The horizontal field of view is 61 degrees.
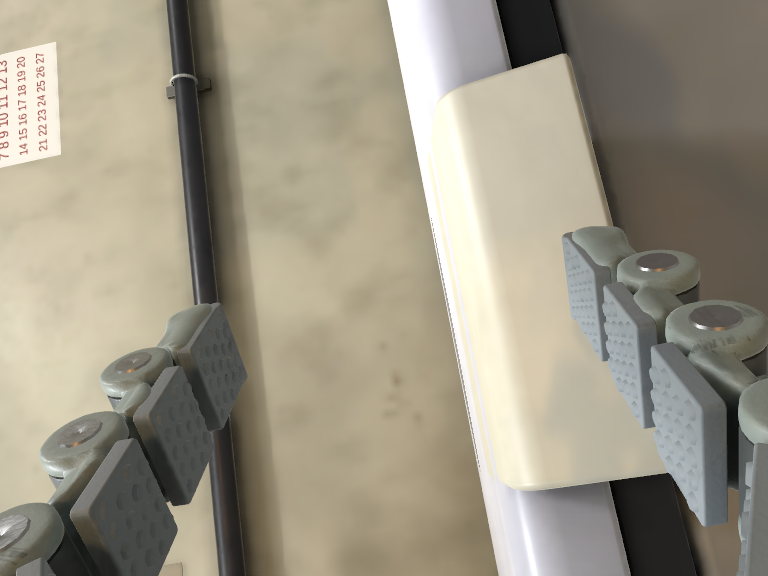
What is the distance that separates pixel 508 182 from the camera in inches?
9.18

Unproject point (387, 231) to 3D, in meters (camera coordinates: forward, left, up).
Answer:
(1.164, -0.006, 0.102)

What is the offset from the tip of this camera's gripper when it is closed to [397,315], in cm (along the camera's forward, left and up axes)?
(97.7, -2.1, -3.8)

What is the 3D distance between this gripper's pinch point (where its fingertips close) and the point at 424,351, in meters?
0.965

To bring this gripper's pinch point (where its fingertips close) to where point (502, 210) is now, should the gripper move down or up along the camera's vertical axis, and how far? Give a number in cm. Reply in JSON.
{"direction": "up", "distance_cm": 3.8}

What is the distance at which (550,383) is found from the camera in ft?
0.714

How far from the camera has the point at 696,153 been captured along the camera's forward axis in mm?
266

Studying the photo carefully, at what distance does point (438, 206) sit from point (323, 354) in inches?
33.74

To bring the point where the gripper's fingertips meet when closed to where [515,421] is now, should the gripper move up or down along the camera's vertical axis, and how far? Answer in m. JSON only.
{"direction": "down", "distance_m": 0.035}

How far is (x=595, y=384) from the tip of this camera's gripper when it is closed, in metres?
0.095

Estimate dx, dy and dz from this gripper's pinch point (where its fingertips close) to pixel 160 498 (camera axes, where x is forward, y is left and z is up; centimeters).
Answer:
(-3.4, 4.3, -2.7)

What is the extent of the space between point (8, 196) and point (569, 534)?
1.349m

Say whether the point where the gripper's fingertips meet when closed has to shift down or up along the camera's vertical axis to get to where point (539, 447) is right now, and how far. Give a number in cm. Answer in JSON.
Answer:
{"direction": "down", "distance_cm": 4.3}

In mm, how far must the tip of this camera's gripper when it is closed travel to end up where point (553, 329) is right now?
90

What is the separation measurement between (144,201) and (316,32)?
18.54 inches

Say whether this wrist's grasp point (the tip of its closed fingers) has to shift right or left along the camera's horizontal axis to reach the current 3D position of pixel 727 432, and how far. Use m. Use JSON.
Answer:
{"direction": "right", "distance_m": 0.048}

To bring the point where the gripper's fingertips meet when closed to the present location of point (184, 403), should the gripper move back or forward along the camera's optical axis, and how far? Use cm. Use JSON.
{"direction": "back", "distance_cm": 1.9}

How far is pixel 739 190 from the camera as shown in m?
0.261

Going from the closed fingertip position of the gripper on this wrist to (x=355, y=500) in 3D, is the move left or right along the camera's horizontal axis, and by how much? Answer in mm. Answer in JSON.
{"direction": "left", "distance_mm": 50}

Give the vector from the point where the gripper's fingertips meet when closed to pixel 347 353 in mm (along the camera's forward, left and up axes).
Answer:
(973, 66, -103)
